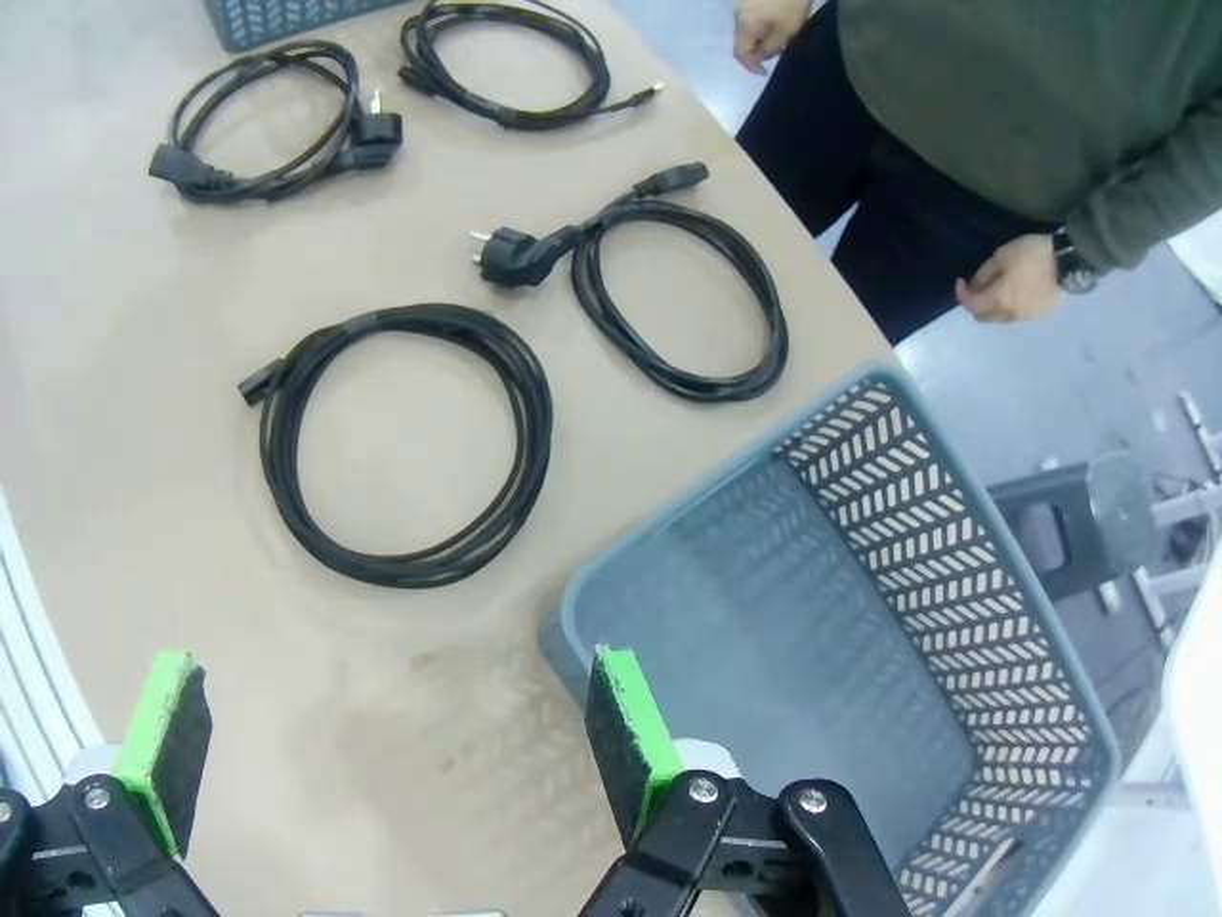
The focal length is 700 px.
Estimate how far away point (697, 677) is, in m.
0.398
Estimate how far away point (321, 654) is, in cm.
38.9
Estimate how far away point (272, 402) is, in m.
0.399
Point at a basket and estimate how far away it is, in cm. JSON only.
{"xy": [833, 616], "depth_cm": 43.0}
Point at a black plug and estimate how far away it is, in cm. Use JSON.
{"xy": [516, 258], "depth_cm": 43.5}
